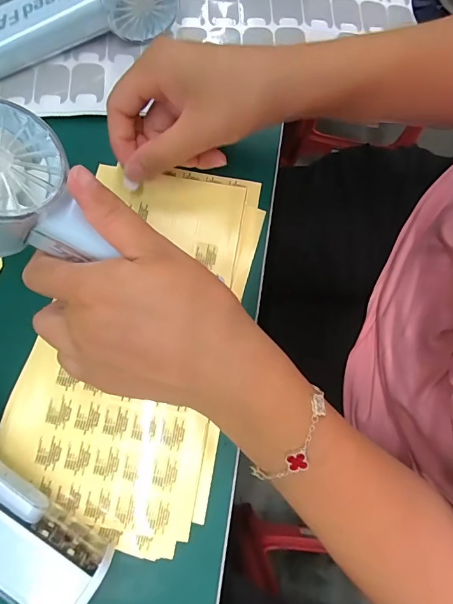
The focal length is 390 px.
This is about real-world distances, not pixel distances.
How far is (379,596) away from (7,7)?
425mm

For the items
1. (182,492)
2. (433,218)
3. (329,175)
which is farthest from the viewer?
(329,175)

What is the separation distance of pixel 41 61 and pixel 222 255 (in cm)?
20.1

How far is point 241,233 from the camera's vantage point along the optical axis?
271mm

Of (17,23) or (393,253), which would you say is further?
(393,253)

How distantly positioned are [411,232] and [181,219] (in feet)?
0.787

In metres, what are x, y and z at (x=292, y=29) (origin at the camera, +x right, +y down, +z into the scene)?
(0.053, -0.221, 0.297)

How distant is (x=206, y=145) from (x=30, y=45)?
0.161 metres

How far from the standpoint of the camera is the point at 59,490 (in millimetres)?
231

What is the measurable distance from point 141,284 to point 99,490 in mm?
133

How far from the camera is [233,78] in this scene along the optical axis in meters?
0.199

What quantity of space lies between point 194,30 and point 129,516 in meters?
0.341

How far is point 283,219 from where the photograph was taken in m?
0.480

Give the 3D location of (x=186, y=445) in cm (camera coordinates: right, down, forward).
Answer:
(-2.4, 8.2, 23.8)

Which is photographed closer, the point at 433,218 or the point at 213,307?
the point at 213,307

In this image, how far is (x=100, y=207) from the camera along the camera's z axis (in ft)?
0.566

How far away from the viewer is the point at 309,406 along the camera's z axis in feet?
0.622

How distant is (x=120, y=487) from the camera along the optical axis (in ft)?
0.768

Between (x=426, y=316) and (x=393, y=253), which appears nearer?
(x=426, y=316)

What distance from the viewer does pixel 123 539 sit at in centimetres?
23.2

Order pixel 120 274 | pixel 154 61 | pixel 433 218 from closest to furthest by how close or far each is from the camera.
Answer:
pixel 120 274
pixel 154 61
pixel 433 218

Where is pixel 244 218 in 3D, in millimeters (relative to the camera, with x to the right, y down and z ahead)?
(12, -59, 270)

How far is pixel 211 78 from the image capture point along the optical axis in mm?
200
